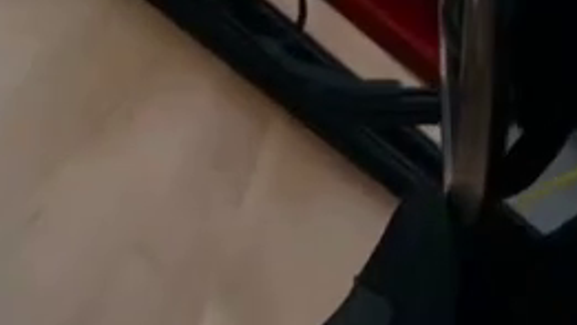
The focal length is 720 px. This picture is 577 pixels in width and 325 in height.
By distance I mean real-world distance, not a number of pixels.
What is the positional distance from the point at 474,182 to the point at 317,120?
0.42 m

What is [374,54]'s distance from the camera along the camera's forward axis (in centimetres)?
65.1

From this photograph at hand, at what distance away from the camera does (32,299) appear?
0.30 m

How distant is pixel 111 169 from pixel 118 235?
0.124 feet

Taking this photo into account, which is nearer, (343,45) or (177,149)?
(177,149)

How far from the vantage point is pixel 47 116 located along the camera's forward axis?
0.36 meters

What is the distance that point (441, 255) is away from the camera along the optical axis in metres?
0.08

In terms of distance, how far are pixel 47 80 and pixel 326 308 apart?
19.3cm

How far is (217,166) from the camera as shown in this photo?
425mm

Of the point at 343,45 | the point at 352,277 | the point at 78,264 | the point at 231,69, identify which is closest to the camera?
the point at 78,264

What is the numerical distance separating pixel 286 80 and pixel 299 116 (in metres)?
0.03

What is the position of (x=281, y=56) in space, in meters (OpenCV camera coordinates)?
(-0.003, -0.074, 0.499)

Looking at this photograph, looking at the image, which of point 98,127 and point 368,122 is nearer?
point 98,127

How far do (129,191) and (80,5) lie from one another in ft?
0.42

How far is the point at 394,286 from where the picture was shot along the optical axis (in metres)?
0.07

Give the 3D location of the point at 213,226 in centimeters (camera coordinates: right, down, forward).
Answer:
(-3.8, 3.3, 39.5)

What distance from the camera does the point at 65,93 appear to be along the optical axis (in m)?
0.38

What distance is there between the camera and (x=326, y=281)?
1.401 ft

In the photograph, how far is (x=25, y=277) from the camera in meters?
0.31

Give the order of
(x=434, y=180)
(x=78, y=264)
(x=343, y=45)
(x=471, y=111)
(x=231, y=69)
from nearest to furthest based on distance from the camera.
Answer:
(x=471, y=111)
(x=78, y=264)
(x=231, y=69)
(x=434, y=180)
(x=343, y=45)

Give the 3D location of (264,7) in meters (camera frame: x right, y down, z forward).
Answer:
(-0.017, -0.113, 0.521)

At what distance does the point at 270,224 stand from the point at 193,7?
0.505 ft

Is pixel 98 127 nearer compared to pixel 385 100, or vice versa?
pixel 98 127
